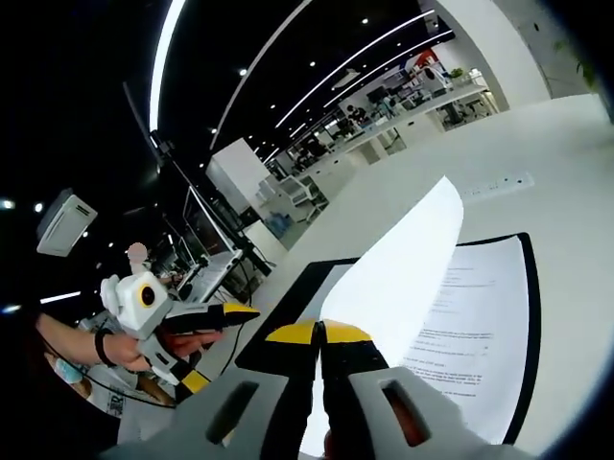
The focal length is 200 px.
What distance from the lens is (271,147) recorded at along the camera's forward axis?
5.404 metres

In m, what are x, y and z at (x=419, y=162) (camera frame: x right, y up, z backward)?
(0.367, 0.252, -0.611)

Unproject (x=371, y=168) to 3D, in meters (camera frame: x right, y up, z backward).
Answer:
(0.287, 0.335, -0.960)

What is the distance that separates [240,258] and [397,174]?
589mm

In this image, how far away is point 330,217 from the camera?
75.3 cm

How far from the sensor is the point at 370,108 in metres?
4.666

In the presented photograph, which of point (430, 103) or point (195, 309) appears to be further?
point (430, 103)

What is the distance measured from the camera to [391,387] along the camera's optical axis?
5.2cm

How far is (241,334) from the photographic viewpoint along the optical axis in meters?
0.446

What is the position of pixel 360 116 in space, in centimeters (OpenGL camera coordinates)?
(123.8, 323.6, -478.2)

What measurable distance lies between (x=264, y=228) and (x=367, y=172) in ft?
4.538

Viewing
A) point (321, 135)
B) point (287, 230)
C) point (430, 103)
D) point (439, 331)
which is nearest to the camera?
point (439, 331)

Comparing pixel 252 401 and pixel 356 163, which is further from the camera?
pixel 356 163

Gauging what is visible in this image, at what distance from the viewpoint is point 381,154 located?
304.0cm

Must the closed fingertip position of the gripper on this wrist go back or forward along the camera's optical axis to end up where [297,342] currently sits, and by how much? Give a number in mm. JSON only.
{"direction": "back", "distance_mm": 44}

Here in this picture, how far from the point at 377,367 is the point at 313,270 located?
436mm

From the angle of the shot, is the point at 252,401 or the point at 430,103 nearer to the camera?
the point at 252,401

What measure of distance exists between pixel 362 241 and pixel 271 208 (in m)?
3.937

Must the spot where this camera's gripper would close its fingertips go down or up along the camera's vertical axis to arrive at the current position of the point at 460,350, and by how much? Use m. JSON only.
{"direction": "down", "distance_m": 0.051}

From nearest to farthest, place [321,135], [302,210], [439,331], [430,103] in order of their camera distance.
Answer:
[439,331]
[430,103]
[302,210]
[321,135]

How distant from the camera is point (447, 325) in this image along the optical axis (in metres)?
0.167

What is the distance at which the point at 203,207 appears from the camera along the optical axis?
0.514 m

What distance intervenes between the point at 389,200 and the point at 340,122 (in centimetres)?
534.5

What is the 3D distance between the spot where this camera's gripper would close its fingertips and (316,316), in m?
0.232

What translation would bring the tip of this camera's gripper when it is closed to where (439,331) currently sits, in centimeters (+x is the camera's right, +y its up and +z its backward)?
(12.9, -4.2, -4.3)

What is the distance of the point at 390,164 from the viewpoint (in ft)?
2.650

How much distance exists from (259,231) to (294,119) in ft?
15.085
